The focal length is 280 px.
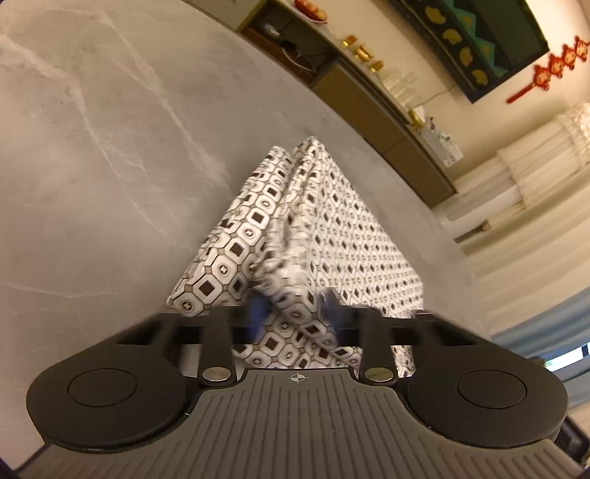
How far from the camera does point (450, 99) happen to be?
5.154ft

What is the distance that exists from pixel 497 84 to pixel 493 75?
0.072 meters

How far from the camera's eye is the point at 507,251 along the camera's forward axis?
1.612 meters

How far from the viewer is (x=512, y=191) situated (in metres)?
1.521

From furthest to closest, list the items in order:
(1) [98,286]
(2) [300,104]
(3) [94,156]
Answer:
1. (2) [300,104]
2. (3) [94,156]
3. (1) [98,286]

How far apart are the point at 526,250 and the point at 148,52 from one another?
2.202 meters

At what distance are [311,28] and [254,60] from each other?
1.108 meters

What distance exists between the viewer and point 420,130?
167.7 cm

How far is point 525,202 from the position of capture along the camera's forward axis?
1525 millimetres

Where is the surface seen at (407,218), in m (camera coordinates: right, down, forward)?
(0.176, -0.017, 0.445)

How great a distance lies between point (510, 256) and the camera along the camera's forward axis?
1.582 metres

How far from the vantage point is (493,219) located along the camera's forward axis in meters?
1.733

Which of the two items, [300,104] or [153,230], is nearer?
[153,230]

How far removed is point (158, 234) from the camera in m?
0.151

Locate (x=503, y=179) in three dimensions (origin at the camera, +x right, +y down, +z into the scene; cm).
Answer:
(141.6, -34.7, 155.6)

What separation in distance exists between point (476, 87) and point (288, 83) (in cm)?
168.2

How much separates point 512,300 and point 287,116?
6.500ft

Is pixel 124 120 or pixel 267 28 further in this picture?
pixel 267 28

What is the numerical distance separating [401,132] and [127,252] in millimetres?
1605

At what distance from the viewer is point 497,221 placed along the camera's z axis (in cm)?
172.4

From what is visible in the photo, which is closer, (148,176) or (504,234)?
(148,176)

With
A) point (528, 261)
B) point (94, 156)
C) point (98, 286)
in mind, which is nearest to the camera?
point (98, 286)

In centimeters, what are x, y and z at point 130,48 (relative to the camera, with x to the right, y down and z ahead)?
(-17.5, -18.2, 18.9)
